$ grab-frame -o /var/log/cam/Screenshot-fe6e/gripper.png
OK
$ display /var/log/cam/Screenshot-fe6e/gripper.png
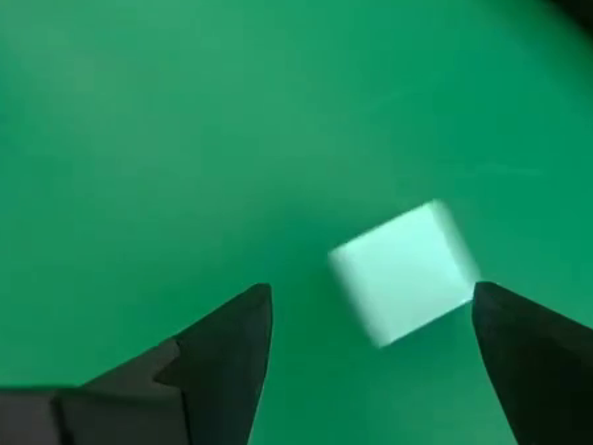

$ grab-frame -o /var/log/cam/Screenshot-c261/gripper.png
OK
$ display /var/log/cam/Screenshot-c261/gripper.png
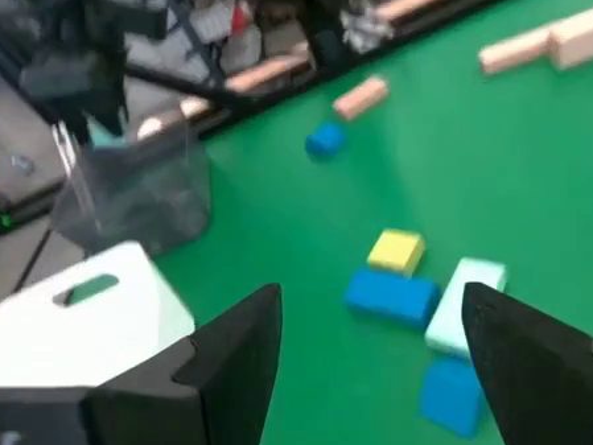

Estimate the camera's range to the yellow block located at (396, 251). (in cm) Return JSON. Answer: {"estimate_cm": 30.0}
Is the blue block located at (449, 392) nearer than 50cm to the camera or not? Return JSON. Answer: {"estimate": true}
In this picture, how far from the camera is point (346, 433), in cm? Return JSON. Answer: {"estimate_cm": 24.3}
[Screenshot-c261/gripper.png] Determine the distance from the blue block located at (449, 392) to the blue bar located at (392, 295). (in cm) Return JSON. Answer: {"estimate_cm": 7.3}
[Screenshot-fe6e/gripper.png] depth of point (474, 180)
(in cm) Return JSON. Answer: {"estimate_cm": 14.6}
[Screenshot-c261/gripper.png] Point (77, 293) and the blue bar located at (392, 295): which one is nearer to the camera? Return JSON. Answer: {"estimate": "blue bar located at (392, 295)"}
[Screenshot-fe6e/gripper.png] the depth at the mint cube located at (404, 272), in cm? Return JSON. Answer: {"estimate_cm": 11.6}
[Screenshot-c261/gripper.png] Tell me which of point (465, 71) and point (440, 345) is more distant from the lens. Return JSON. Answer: {"estimate": "point (465, 71)"}
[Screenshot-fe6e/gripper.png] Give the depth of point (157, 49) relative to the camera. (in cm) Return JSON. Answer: {"estimate_cm": 14.9}
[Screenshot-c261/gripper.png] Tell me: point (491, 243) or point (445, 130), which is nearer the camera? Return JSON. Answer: {"estimate": "point (491, 243)"}
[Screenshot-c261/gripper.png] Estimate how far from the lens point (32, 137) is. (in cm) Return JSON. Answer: {"estimate_cm": 356.6}
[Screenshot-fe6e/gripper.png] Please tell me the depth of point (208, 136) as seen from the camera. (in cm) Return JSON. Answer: {"estimate_cm": 14.7}
